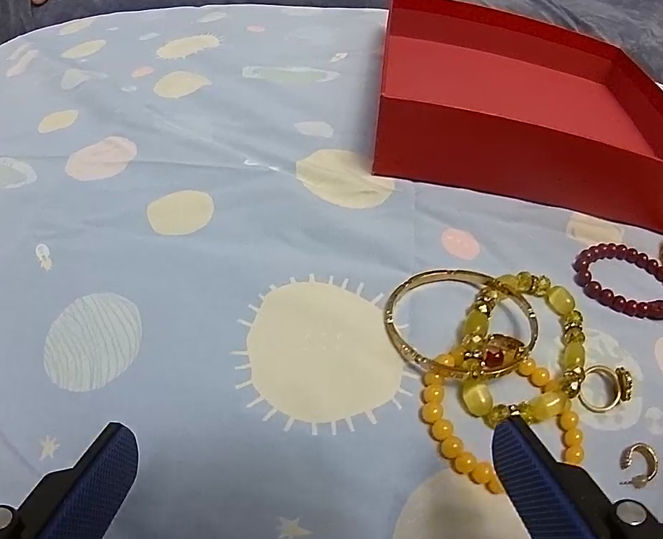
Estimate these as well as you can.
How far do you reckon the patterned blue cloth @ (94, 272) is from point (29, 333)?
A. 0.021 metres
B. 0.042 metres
B. 0.042 metres
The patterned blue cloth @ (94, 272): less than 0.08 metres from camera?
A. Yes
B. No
B. No
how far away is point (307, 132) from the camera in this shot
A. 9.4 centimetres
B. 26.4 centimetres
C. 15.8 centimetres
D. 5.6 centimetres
B. 26.4 centimetres
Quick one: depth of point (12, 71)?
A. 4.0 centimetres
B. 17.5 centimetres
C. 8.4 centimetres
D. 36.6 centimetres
D. 36.6 centimetres
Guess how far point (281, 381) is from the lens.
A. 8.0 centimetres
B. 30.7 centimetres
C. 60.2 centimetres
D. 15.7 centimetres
D. 15.7 centimetres
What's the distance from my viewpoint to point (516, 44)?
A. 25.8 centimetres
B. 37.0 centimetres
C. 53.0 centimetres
B. 37.0 centimetres
